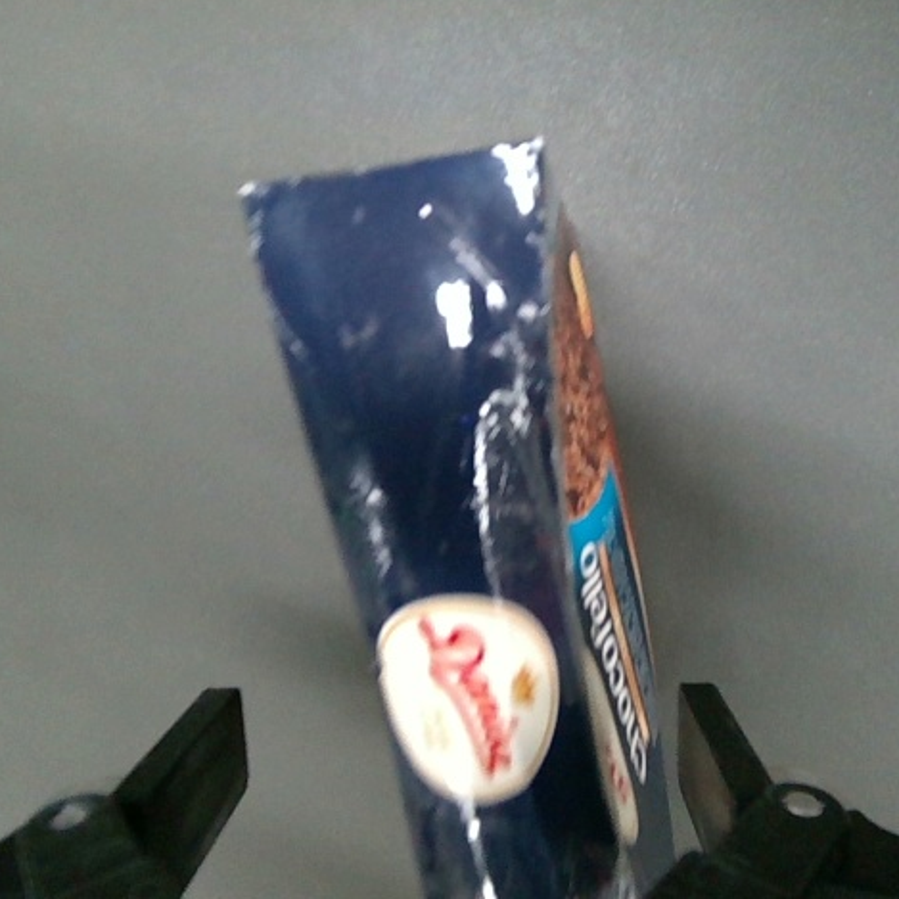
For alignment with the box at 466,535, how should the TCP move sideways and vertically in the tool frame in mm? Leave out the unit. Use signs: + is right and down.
(6, -49)
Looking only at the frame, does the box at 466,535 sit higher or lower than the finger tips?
higher
